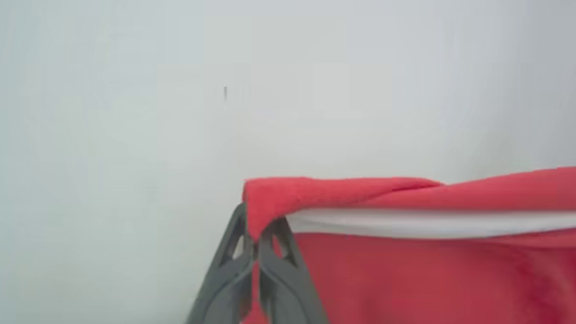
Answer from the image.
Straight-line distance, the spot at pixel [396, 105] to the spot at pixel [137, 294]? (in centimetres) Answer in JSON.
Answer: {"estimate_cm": 37.6}
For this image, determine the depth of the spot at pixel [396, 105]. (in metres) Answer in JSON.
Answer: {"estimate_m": 0.456}
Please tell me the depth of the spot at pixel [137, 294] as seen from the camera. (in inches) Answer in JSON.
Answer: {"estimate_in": 15.2}
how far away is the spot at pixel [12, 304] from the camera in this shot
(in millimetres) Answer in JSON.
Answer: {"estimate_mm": 326}
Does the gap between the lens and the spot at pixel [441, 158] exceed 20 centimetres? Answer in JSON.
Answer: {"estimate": true}
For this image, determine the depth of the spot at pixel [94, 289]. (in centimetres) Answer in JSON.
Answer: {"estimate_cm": 36.0}
